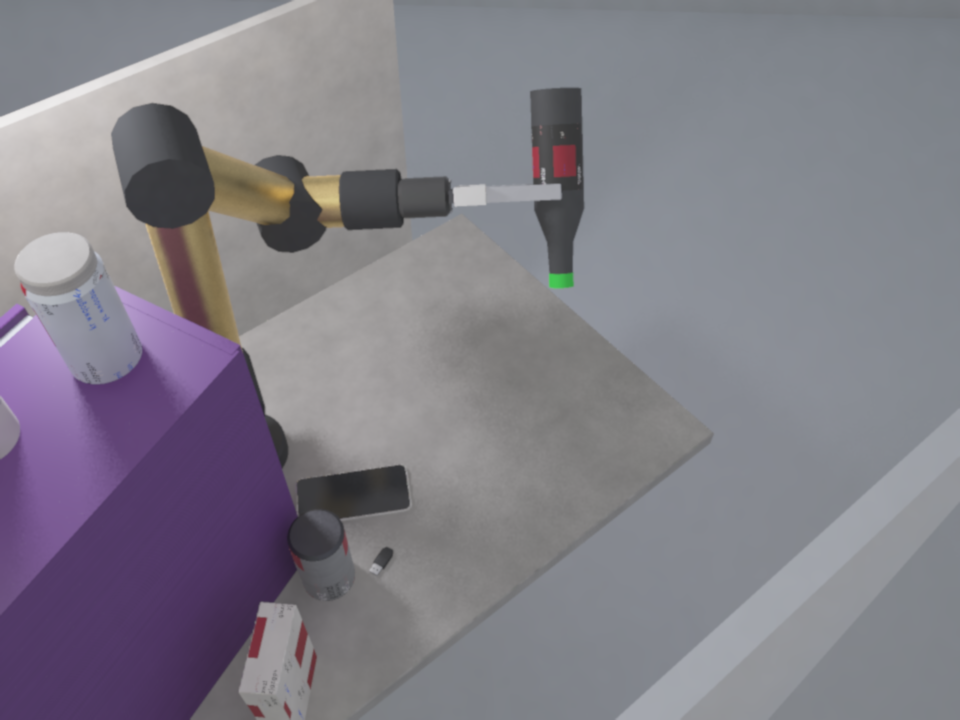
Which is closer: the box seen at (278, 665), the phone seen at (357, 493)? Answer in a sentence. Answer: The nearer one is the box.
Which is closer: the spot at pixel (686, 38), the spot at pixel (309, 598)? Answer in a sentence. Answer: The nearer one is the spot at pixel (309, 598).
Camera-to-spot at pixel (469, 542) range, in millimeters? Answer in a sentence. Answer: I'd say 1155 millimeters.
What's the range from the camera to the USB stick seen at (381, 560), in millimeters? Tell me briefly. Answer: Close to 1131 millimeters.
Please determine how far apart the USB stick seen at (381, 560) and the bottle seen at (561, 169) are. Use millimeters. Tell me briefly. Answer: Looks like 531 millimeters.
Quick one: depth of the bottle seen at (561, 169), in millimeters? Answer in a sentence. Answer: I'd estimate 1034 millimeters.
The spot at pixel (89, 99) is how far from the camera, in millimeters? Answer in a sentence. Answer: The camera is 1162 millimeters from the spot at pixel (89, 99).
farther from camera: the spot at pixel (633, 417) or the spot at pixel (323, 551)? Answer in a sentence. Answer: The spot at pixel (633, 417) is more distant.
